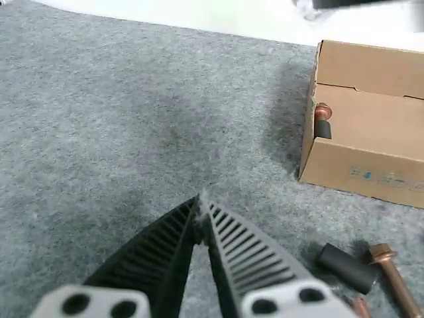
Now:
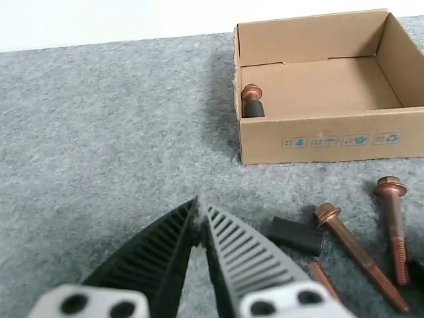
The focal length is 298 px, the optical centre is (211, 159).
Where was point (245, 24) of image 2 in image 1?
[330, 42]
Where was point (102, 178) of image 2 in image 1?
[158, 159]
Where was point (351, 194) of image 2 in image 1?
[407, 240]
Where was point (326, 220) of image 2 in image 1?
[380, 260]
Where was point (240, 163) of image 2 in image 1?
[297, 179]
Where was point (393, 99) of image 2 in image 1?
out of view
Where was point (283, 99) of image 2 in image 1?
[351, 125]
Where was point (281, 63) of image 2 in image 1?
[354, 89]
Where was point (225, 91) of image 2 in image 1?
[292, 103]
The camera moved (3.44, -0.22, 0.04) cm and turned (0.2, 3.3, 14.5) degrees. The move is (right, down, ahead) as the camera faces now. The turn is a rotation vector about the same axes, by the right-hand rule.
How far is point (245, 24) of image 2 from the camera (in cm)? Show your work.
Match in image 1: (330, 42)
Lens distortion: small
With the camera's turn undone = (330, 42) rotated by (-0.2, -3.3, -14.5) degrees = (279, 22)
Disparity in x = 279 − 245 = 34 px
Pixels from centre = 279 − 211 = 68 px
Depth = (focal length × move right − pixels from centre × move ahead) / disparity = (298 × 3.44 − 68 × 0.04) / 34 = (1025.12 − 2.72) / 34 = 1022.4 / 34 = 30.1 cm
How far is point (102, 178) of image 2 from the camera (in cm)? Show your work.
Match in image 1: (158, 159)
Lens distortion: small
With the camera's turn undone = (158, 159) rotated by (-0.2, -3.3, -14.5) degrees = (142, 176)
Disparity in x = 142 − 102 = 40 px
Pixels from centre = 142 − 211 = -69 px
Depth = (focal length × move right − pixels from centre × move ahead) / disparity = (298 × 3.44 − (-69) × 0.04) / 40 = (1025.12 − (-2.76)) / 40 = 1027.88 / 40 = 25.7 cm
